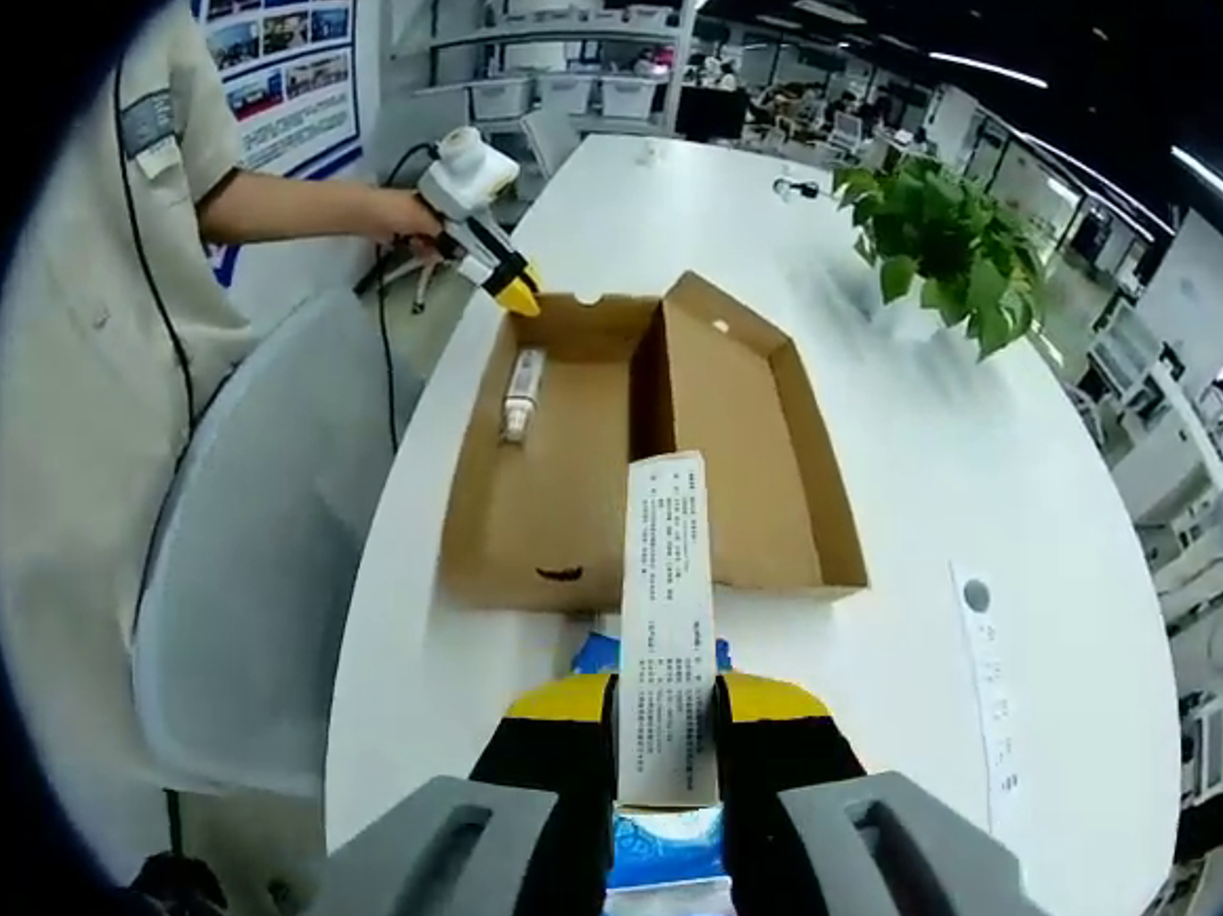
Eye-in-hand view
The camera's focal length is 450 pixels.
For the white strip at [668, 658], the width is 2.6 cm.
